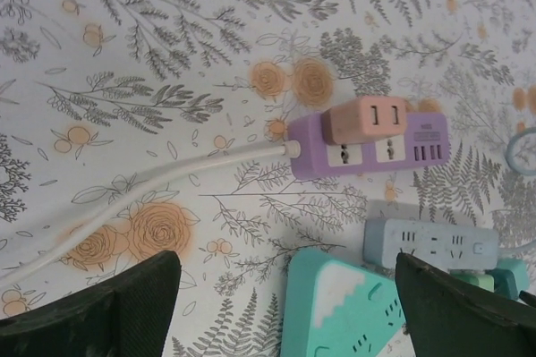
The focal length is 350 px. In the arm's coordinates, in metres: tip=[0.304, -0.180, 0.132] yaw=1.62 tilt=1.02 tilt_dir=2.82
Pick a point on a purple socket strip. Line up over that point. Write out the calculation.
Purple socket strip: pixel (376, 149)
Spot straight below the gripper: (204, 247)
Offset right in the image ≈ 0.133 m
Offset up in the image ≈ 0.079 m
Image right, in the arm's axes = (cos(yaw), sin(yaw)) = (cos(1.62), sin(1.62)) = (-0.049, 0.999)
Image up, in the arm's axes = (-sin(yaw), cos(yaw)) = (-0.999, -0.049)
Move = offset right · image right + offset up · image up = 0.133 · (-0.049, 0.999) + 0.079 · (-0.999, -0.049) = (-0.085, 0.129) m
New position = tip + move = (0.304, -0.180) + (-0.085, 0.129) = (0.219, -0.051) m
Distance to move = √((-0.085)² + 0.129²) = 0.154 m
Lined up to begin with (within 0.02 m)? 0.154 ≥ 0.02, so no
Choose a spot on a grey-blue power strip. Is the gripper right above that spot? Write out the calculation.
Grey-blue power strip: pixel (429, 243)
Spot straight below the gripper: (204, 247)
Offset right in the image ≈ 0.207 m
Offset up in the image ≈ -0.001 m
Image right, in the arm's axes = (cos(yaw), sin(yaw)) = (cos(1.62), sin(1.62)) = (-0.049, 0.999)
Image up, in the arm's axes = (-sin(yaw), cos(yaw)) = (-0.999, -0.049)
Move = offset right · image right + offset up · image up = 0.207 · (-0.049, 0.999) + (-0.001) · (-0.999, -0.049) = (-0.009, 0.207) m
New position = tip + move = (0.304, -0.180) + (-0.009, 0.207) = (0.295, 0.027) m
Distance to move = √((-0.009)² + 0.207²) = 0.207 m
Lined up (within 0.02 m)? 0.207 ≥ 0.02, so no
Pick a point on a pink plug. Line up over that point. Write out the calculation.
Pink plug: pixel (365, 122)
Spot straight below the gripper: (204, 247)
Offset right in the image ≈ 0.079 m
Offset up in the image ≈ 0.080 m
Image right, in the arm's axes = (cos(yaw), sin(yaw)) = (cos(1.62), sin(1.62)) = (-0.049, 0.999)
Image up, in the arm's axes = (-sin(yaw), cos(yaw)) = (-0.999, -0.049)
Move = offset right · image right + offset up · image up = 0.079 · (-0.049, 0.999) + 0.080 · (-0.999, -0.049) = (-0.084, 0.075) m
New position = tip + move = (0.304, -0.180) + (-0.084, 0.075) = (0.220, -0.105) m
Distance to move = √((-0.084)² + 0.075²) = 0.113 m
Lined up to begin with (within 0.02 m)? 0.113 ≥ 0.02, so no
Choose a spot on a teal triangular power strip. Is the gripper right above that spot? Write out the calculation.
Teal triangular power strip: pixel (336, 329)
Spot straight below the gripper: (204, 247)
Offset right in the image ≈ 0.090 m
Offset up in the image ≈ -0.063 m
Image right, in the arm's axes = (cos(yaw), sin(yaw)) = (cos(1.62), sin(1.62)) = (-0.049, 0.999)
Image up, in the arm's axes = (-sin(yaw), cos(yaw)) = (-0.999, -0.049)
Move = offset right · image right + offset up · image up = 0.090 · (-0.049, 0.999) + (-0.063) · (-0.999, -0.049) = (0.059, 0.093) m
New position = tip + move = (0.304, -0.180) + (0.059, 0.093) = (0.363, -0.087) m
Distance to move = √(0.059² + 0.093²) = 0.110 m
Lined up (within 0.02 m)? 0.110 ≥ 0.02, so no
